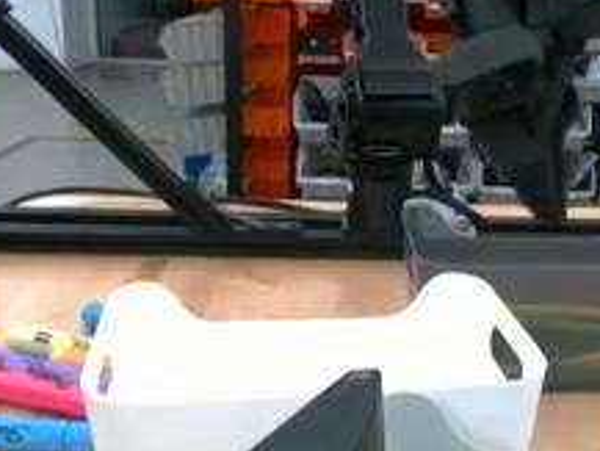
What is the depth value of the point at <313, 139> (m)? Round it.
Approximately 2.46 meters
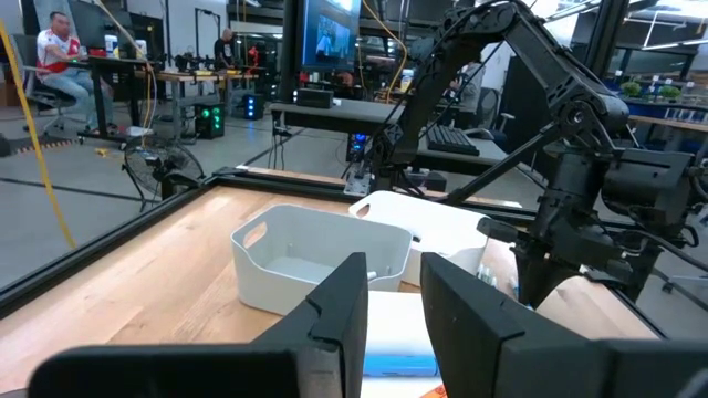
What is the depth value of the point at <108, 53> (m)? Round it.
Approximately 3.51 meters
